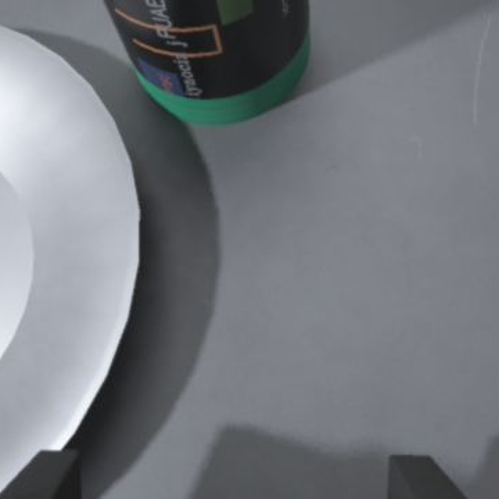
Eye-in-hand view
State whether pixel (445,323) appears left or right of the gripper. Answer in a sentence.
Pixel (445,323) is positioned to the gripper's right.
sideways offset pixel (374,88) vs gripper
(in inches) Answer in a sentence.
Measured sideways from the fingers, the position of pixel (374,88) is 1.7 inches right.
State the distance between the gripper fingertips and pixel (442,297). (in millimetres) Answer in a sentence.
The distance from the fingertips to pixel (442,297) is 80 millimetres.
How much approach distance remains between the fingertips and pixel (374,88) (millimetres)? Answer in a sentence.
Along where the gripper points, the separation between its tips and pixel (374,88) is 75 millimetres.
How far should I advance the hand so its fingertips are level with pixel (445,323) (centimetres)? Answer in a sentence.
Ignoring sideways offset, pixel (445,323) is ahead of the fingertips along the gripper's pointing direction by 3.9 centimetres.
